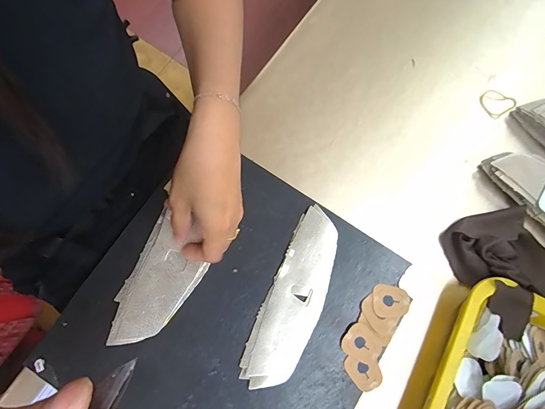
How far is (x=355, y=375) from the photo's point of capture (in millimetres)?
335

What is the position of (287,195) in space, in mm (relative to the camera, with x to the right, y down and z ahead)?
(17, -10, 376)

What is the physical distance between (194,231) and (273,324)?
4.97 inches

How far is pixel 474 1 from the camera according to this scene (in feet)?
1.542

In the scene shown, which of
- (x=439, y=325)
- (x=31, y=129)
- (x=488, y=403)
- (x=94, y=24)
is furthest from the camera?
(x=439, y=325)

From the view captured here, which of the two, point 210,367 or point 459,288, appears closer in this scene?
point 210,367

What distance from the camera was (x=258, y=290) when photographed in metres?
0.351

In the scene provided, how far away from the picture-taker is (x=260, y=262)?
0.359 meters

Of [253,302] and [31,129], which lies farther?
[253,302]

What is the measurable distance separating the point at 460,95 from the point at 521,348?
1.020ft

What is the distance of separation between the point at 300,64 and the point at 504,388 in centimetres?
42.6

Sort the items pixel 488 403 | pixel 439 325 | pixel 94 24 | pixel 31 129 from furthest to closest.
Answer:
pixel 439 325, pixel 488 403, pixel 94 24, pixel 31 129

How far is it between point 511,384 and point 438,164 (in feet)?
0.810

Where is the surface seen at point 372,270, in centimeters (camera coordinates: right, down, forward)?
(11.0, 7.3, 36.2)

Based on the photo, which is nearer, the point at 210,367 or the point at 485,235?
the point at 210,367

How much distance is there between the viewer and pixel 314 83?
43.2 centimetres

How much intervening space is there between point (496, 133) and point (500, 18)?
0.173 meters

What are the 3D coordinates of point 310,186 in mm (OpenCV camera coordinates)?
(47, -22, 405)

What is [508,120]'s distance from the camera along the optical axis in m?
0.440

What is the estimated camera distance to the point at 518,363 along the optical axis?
0.334 m

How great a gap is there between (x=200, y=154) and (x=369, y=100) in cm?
27.1

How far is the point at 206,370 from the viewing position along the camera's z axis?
330 mm

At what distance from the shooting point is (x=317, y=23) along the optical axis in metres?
0.452
